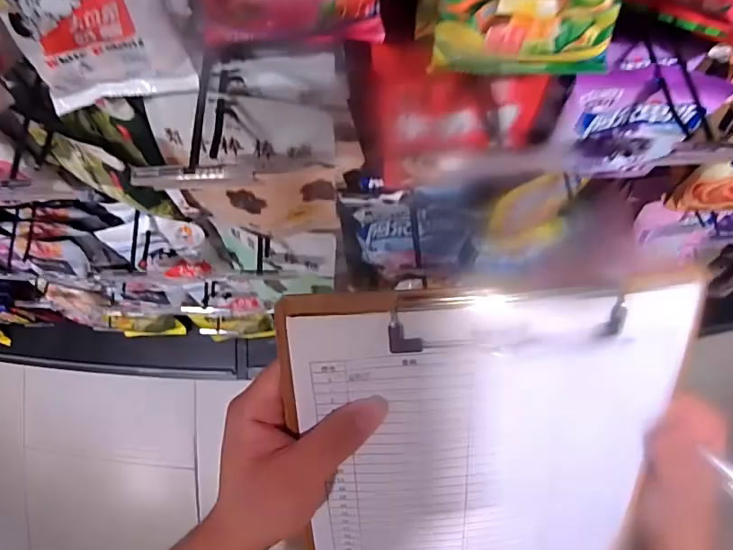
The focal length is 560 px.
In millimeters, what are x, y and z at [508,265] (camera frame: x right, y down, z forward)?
(247, -12, 947)

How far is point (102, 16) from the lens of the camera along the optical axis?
27.3 cm

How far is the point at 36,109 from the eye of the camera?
1.437ft

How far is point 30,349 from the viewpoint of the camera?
1.43 metres

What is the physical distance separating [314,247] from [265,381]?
0.39 m

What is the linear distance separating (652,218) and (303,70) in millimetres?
499

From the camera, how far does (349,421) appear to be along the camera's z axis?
0.895ft

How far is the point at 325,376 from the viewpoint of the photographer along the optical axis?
0.28m

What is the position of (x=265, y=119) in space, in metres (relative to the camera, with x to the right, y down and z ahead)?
(-0.077, -0.116, 0.402)

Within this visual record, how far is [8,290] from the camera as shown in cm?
104.4

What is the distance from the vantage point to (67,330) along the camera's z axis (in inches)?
53.72

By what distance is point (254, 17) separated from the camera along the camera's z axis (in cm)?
27.4

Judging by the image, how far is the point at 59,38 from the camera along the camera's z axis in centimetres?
28.0

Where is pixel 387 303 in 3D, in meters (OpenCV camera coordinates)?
(0.010, 0.013, 0.260)
